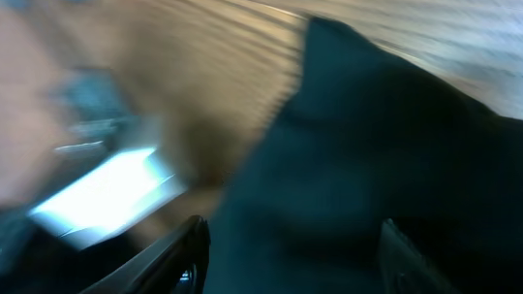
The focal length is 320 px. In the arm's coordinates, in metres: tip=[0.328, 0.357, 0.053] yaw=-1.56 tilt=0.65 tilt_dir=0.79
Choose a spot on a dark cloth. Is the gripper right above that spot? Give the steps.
Dark cloth: pixel (423, 186)
Spot straight below the gripper: (356, 192)
Error right in the image ≈ 0.030 m
Error up in the image ≈ 0.006 m
Image right, in the arm's axes = (cos(yaw), sin(yaw)) = (cos(-1.56), sin(-1.56)) = (0.011, -1.000)
Image up, in the arm's axes = (-sin(yaw), cos(yaw)) = (1.000, 0.011)
Move = error right × image right + error up × image up = 0.030 × (0.011, -1.000) + 0.006 × (1.000, 0.011) = (0.006, -0.030) m
New position = tip + move = (0.328, 0.357) + (0.006, -0.030) = (0.334, 0.327) m
Distance to move = √(0.006² + (-0.030)²) = 0.031 m
Lined up (within 0.02 m)? 0.031 ≥ 0.02, so no
